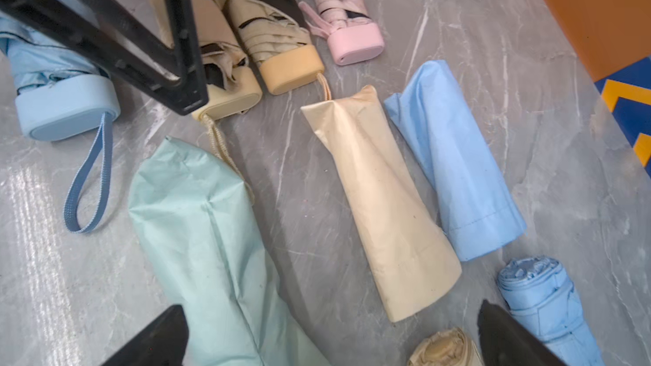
Looking down the gripper's axis, how far ahead of the tips is the mint sleeve @ (213, 251)? In millimeters, please. Roughly is fine. Answer in JSON.
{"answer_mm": 71}

For alignment with the mint sleeve @ (213, 251), what lateral step should the arm take? In millimeters, please. Roughly is fine. Answer in JSON. Count right as positive.
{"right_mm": -73}

